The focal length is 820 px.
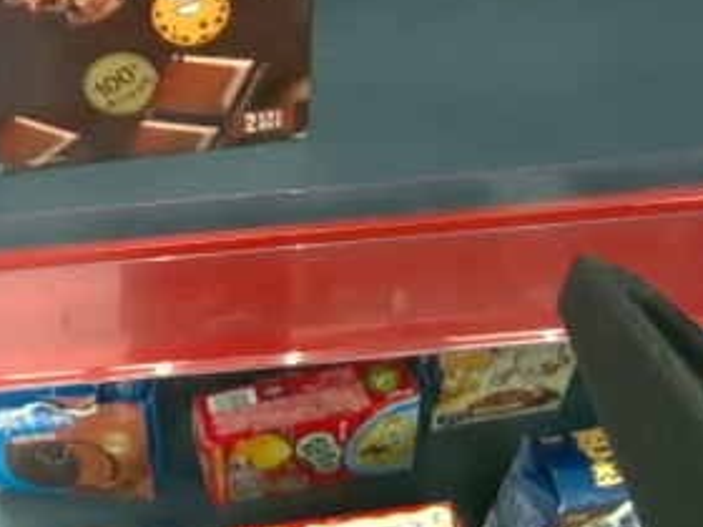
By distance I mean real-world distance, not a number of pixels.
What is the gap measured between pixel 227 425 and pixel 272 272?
331mm

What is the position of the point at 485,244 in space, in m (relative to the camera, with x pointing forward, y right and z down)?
(0.223, 0.033, -0.004)

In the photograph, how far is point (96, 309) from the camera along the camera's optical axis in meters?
0.206

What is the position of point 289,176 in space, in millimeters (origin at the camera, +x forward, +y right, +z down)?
(220, -16, -23)

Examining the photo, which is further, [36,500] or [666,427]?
[36,500]

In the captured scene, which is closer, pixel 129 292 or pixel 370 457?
pixel 129 292

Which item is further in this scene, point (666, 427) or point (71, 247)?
point (71, 247)

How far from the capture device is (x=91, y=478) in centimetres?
53.0

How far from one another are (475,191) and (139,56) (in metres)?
0.093

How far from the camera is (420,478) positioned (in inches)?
23.12

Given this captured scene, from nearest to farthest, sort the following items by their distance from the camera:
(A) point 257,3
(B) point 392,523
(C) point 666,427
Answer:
(C) point 666,427 < (A) point 257,3 < (B) point 392,523

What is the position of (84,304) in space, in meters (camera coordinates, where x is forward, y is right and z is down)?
(0.205, -0.068, 0.010)

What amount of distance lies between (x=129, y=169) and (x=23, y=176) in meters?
0.029

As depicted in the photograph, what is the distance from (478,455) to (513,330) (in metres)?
0.391

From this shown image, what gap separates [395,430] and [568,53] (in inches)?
13.51

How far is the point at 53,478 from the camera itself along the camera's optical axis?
527mm

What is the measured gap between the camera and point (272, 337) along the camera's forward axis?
0.220 metres

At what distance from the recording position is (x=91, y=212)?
0.206m

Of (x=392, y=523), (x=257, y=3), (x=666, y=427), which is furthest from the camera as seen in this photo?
(x=392, y=523)

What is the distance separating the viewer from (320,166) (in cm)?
22.3

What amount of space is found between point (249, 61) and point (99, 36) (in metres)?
0.039

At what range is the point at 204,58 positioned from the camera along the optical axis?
207mm

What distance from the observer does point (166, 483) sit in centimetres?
55.4
